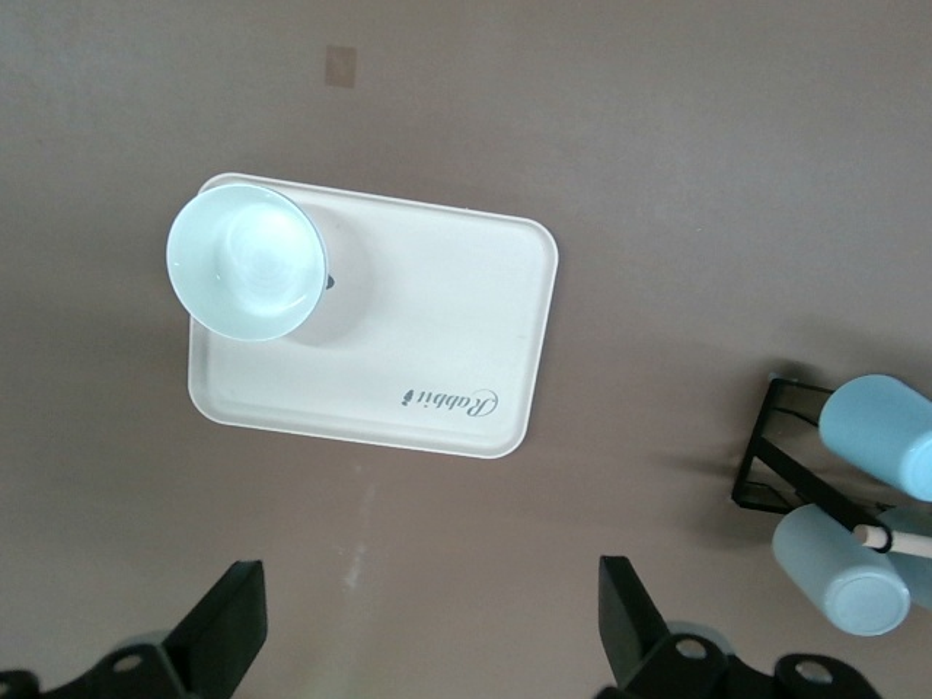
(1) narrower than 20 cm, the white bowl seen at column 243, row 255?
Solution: Yes.
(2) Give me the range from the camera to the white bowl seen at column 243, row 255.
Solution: Approximately 18.4 in.
